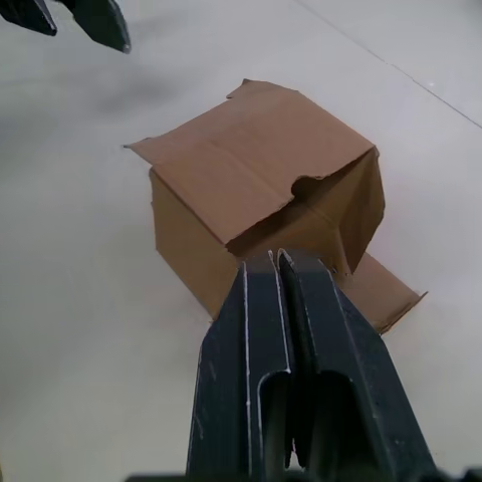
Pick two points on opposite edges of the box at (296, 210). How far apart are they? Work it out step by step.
True size ≈ 13.1 cm
Edges: (158, 250), (380, 186)
Apparent size = √((380 - 158)² + (250 - 186)²) = 231 px
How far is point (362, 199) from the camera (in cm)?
21.0
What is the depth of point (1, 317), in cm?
22.4
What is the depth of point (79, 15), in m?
0.24
